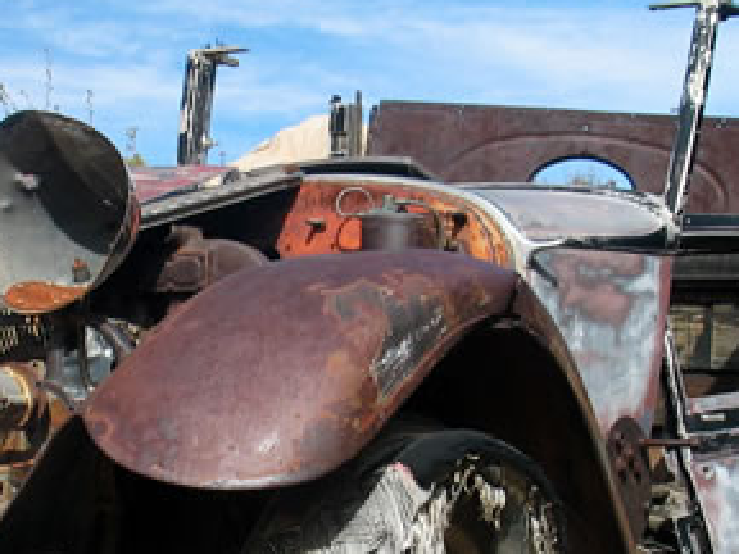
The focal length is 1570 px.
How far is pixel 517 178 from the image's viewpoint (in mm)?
6038

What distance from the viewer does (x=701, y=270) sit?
5.98 metres

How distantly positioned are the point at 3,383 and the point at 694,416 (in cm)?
187

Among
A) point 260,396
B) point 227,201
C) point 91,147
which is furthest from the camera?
point 227,201

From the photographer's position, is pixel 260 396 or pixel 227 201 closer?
pixel 260 396

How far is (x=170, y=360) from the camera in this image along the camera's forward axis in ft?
8.60

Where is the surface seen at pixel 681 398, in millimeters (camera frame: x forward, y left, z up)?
(4184, -817, -323)

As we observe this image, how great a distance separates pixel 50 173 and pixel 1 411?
52cm

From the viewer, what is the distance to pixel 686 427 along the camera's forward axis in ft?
13.6

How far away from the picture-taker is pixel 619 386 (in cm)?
396

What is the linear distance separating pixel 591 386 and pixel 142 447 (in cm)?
167

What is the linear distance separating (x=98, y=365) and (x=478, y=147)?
298cm

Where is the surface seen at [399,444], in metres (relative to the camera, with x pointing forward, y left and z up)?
(2.77, -0.05, -0.30)

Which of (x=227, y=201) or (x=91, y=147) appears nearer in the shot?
(x=91, y=147)

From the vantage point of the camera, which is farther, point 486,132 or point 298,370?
point 486,132

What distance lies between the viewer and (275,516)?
8.77 feet

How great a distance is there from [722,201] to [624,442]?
7.79 ft

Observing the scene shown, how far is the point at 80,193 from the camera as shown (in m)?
3.20

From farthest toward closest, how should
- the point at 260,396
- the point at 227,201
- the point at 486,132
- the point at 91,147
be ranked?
the point at 486,132 → the point at 227,201 → the point at 91,147 → the point at 260,396

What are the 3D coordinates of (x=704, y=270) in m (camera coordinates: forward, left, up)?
(5.98, -1.25, 0.02)

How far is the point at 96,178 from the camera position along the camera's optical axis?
3174 millimetres

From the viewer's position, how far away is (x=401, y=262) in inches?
113

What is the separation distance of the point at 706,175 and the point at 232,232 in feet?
8.70
